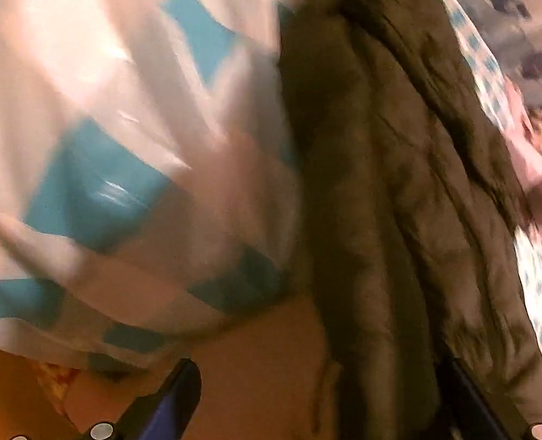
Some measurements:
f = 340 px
Depth-wise, point (419, 268) or point (176, 296): which comes first? Point (419, 268).
Find the distance between point (209, 98) and the camera. Approx. 15.9 centimeters.
Does point (120, 432) lie farther from the camera than point (112, 32)? Reply YES or NO. NO.
Distance of point (356, 184) from the lens? Approx. 13.4 centimeters.
